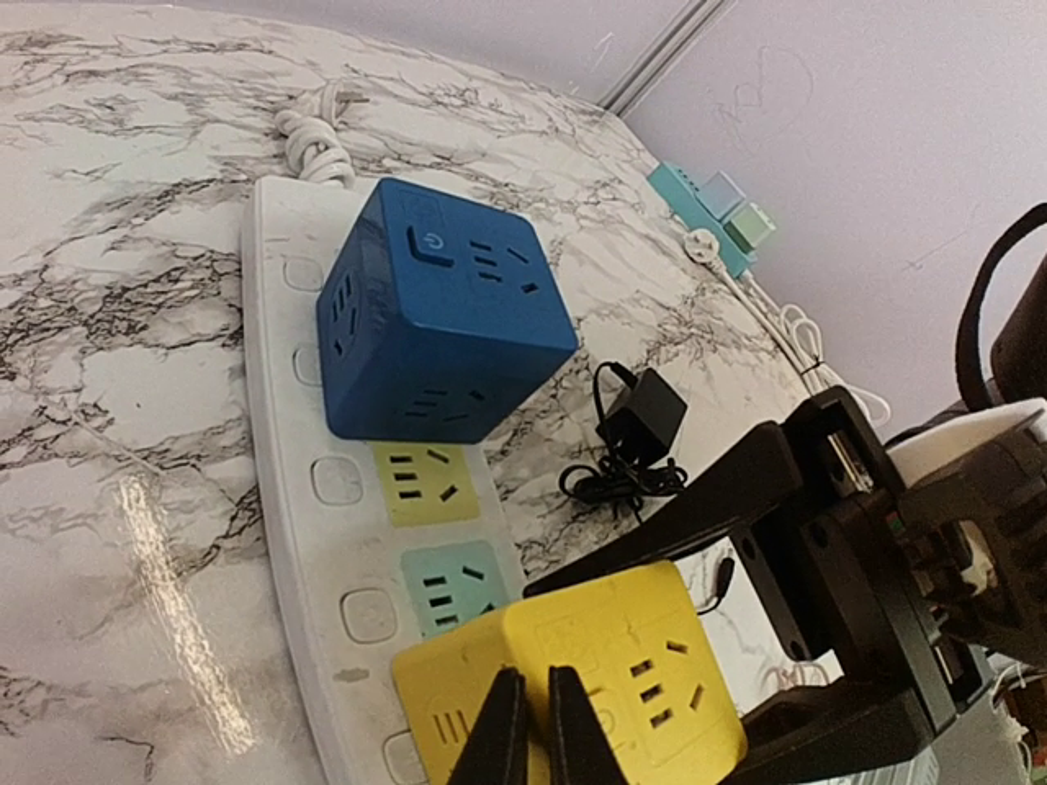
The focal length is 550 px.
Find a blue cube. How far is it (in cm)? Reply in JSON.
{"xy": [432, 309], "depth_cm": 13.7}
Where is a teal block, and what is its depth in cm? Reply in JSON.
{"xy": [700, 213], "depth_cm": 58.0}
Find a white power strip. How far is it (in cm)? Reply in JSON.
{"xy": [288, 440], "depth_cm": 15.6}
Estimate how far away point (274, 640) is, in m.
0.147
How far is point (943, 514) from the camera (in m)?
0.083
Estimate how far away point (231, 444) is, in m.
0.172
